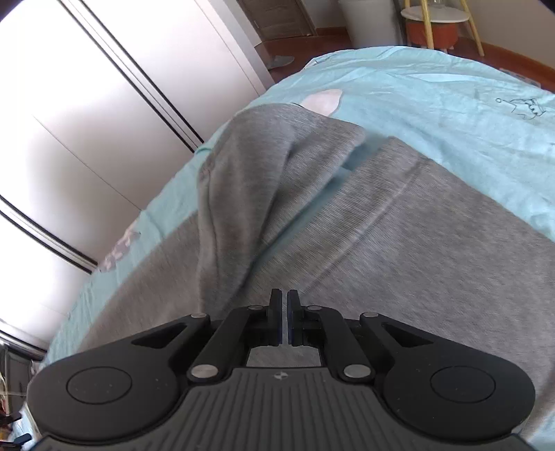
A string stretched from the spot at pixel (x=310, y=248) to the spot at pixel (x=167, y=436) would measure 18 cm.
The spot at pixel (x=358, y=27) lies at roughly 117 cm from the camera.
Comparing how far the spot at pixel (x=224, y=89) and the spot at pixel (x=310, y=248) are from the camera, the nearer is the spot at pixel (x=310, y=248).
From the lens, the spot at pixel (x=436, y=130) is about 20 cm away.
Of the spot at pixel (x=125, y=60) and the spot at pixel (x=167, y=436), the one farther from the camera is the spot at pixel (x=125, y=60).
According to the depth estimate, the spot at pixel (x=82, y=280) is 113 cm from the camera.
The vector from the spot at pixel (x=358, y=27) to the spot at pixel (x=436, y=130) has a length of 154 cm.
